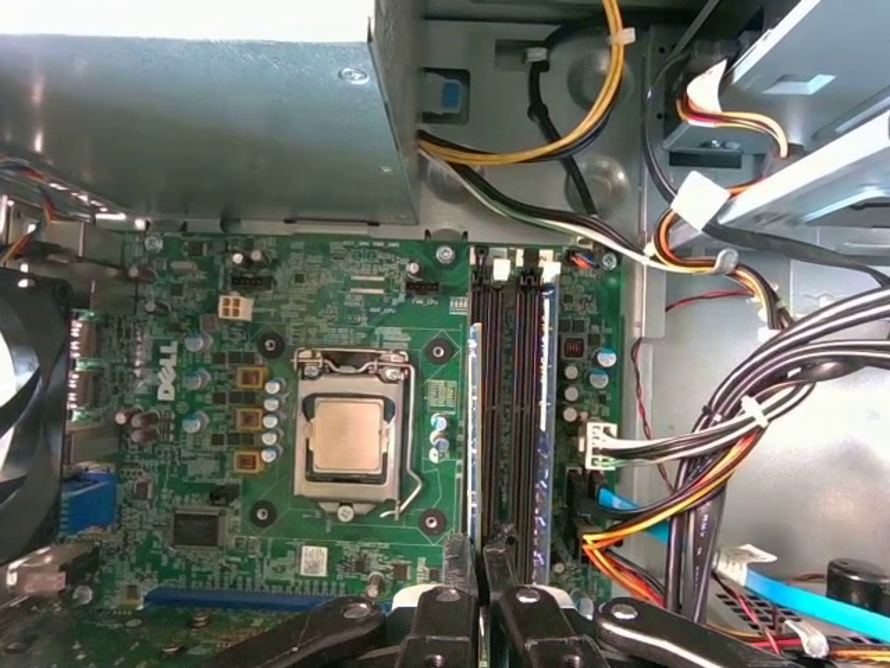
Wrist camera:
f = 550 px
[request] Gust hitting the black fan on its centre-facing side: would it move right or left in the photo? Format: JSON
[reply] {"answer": "left"}
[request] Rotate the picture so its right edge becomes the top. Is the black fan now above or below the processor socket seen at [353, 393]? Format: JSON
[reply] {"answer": "below"}
